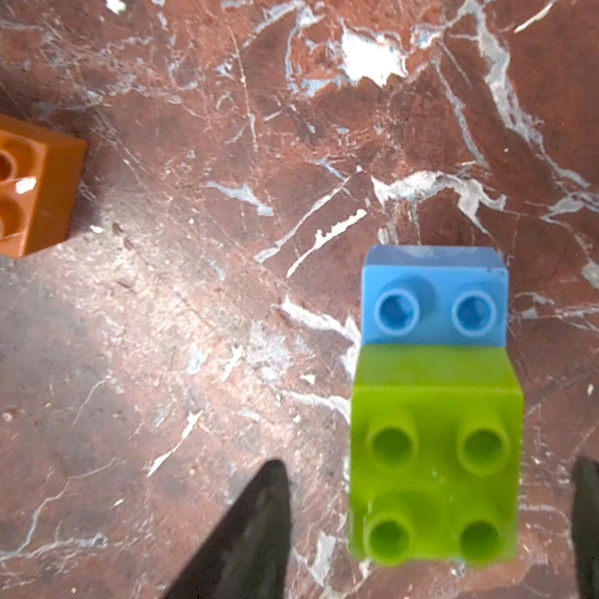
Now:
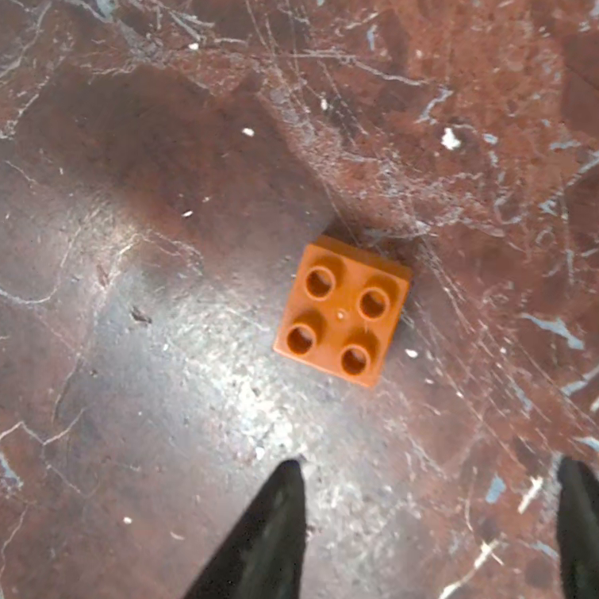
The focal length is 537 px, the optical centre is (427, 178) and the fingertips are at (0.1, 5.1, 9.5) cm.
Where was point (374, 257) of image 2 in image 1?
[39, 129]
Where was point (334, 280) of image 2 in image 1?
out of view
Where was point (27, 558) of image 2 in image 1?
out of view
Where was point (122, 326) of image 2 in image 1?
out of view
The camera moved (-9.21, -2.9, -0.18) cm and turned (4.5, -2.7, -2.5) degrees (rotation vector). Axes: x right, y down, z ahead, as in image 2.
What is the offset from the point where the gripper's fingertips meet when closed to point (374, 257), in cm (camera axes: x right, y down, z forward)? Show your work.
In image 1: (39, 129)
Lens distortion: small
With the camera's turn undone = (39, 129) rotated by (-4.5, 2.7, 2.5) degrees = (80, 156)
Disparity in x = 80 - 374 = -294 px
Pixels from centre = 80 - 427 = -347 px
Depth = (focal length * move right - pixels from centre * move ahead) / disparity = (537 * (-9.21) - (-347) * (-0.18)) / (-294) = (-4945.77 - 62.46) / (-294) = -5008.23 / (-294) = 17.0 cm
Right of the camera ~ -1.7 cm
Down from the camera ~ 2.3 cm
From the fingertips = (right, down, depth) - fingertips = (-1.7, 2.3, 17.0) - (0.1, 5.1, 9.5) = (-1.8, -2.8, 7.5) cm
Between the fingers? no
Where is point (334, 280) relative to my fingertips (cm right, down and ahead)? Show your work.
In image 1: out of view, so can't triangulate
Depth ~ 15.0 cm
Right of the camera = (x - centre x) * depth / focal length = (334 - 427) * 15.0 / 537 = -2.6 cm
Down from the camera = (y - centre y) * depth / focal length = (280 - 178) * 15.0 / 537 = 2.8 cm
From the fingertips = (right, down, depth) - fingertips = (-2.6, 2.8, 15.0) - (0.1, 5.1, 9.5) = (-2.7, -2.3, 5.5) cm
Between the fingers? no
